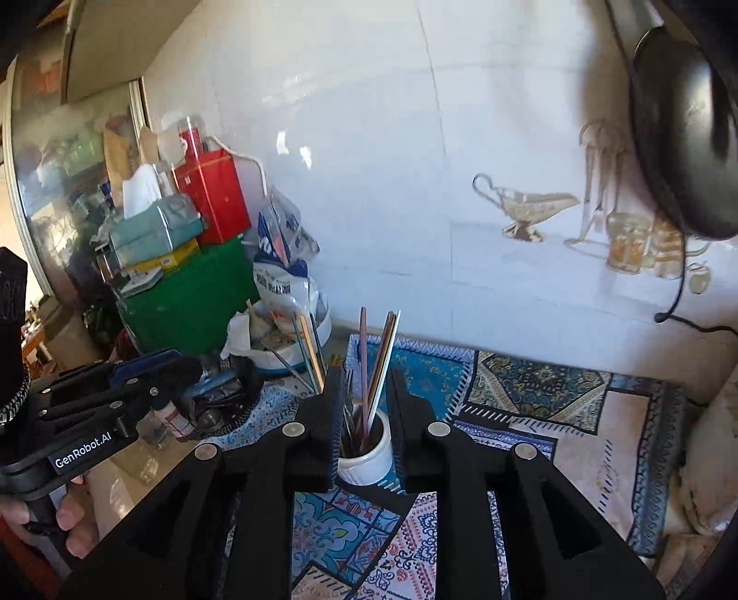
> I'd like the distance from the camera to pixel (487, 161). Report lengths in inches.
10.7 inches.
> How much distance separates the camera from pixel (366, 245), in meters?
0.441 meters.
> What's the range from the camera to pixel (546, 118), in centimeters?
20.4 centimeters.
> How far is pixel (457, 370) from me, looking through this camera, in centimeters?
45.6 centimeters.
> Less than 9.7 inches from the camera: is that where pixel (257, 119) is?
No.
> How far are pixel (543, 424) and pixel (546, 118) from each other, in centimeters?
40.5 centimeters.
